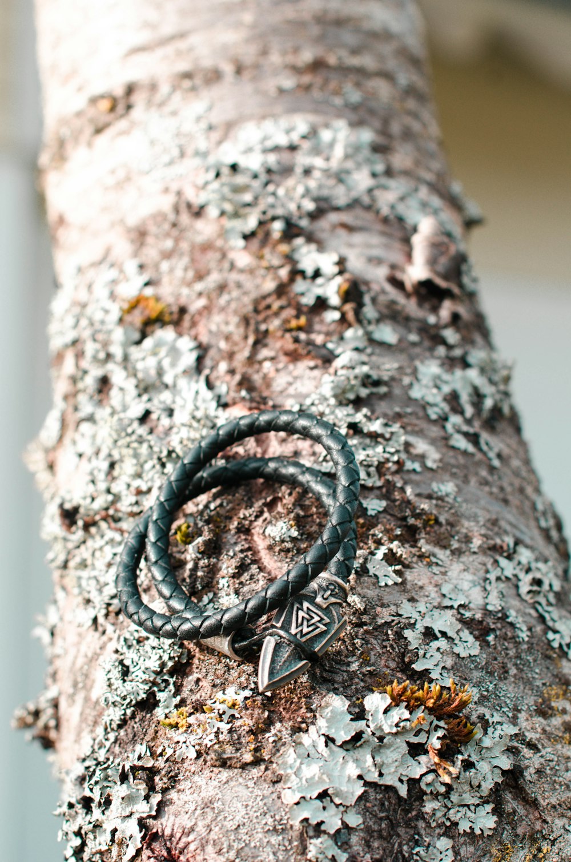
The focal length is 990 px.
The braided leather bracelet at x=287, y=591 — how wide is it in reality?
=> 7.1cm.
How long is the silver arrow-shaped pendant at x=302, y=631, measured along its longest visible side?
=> 3.7cm.
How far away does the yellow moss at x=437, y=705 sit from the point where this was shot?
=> 27.1cm.
